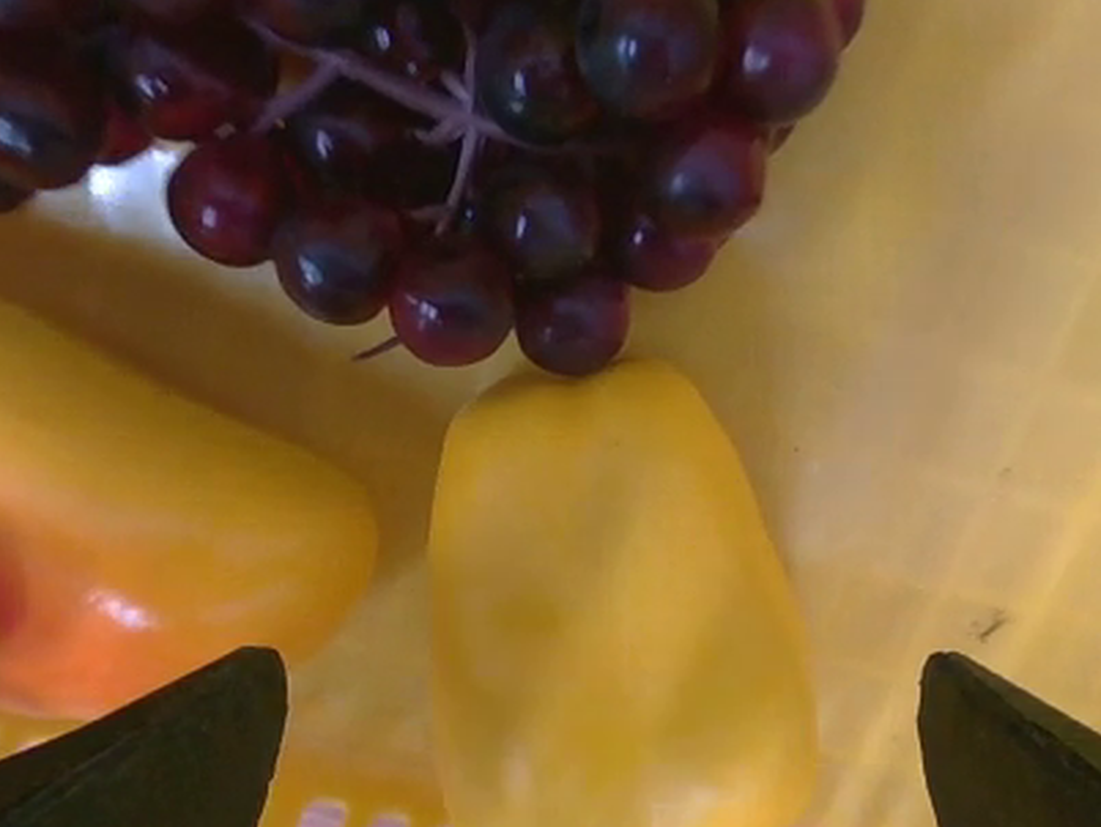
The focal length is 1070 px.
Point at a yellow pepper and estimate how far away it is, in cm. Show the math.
Location: (625, 707)
Edge pixels: (434, 654), (794, 604)
Size in pixels = √((794 − 434)² + (654 − 604)²) = 363 px
Real size ≈ 5.8 cm
Depth = focal length × real size / size in pixels = 1070 × 5.8 / 363 = 17.1 cm
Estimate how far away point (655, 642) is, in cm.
16.0
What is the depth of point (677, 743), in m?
0.162
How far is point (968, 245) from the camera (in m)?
0.192
